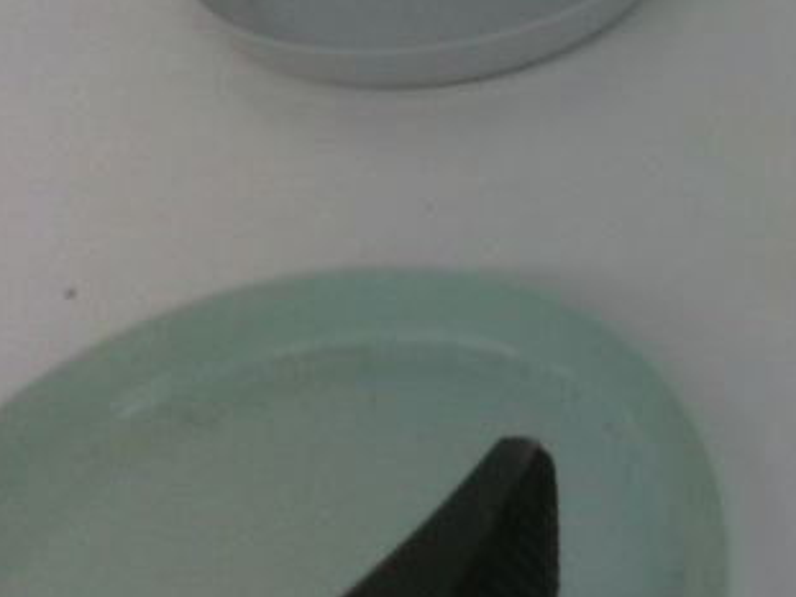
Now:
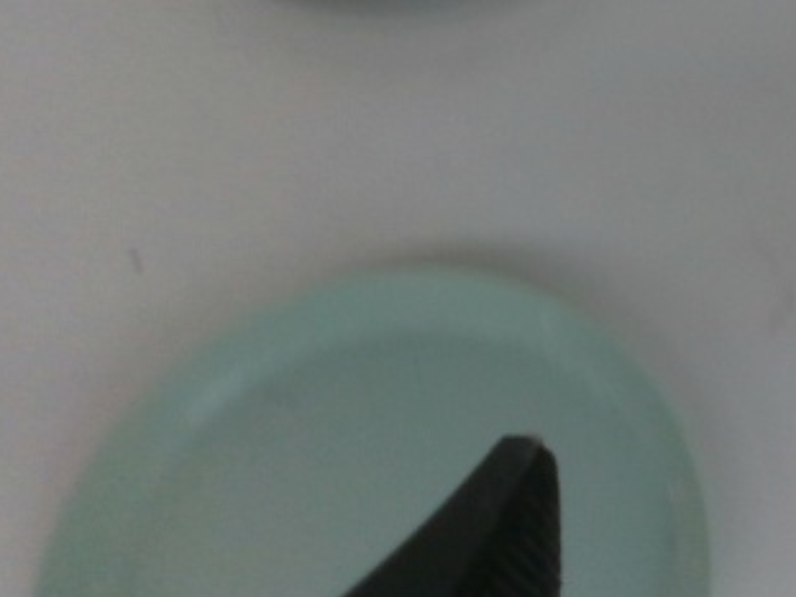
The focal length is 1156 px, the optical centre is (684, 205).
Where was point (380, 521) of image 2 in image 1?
[278, 578]
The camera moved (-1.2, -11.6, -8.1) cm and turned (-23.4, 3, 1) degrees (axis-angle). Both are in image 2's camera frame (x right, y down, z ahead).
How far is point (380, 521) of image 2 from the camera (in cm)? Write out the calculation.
Same point in image 1: (278, 578)
Lens distortion: small
With the camera's turn undone = (278, 578) rotated by (23.4, -3, -1) degrees = (231, 103)
Parallax in y = 103 - 521 = -418 px
Pixels from centre = 103 - 205 = -102 px
Depth = (focal length * move down - pixels from centre * move ahead) / parallax = (1156 * (-11.6) - (-102) * (-8.1)) / (-418) = (-13409.6 - 826.2) / (-418) = -14235.8 / (-418) = 34.1 cm
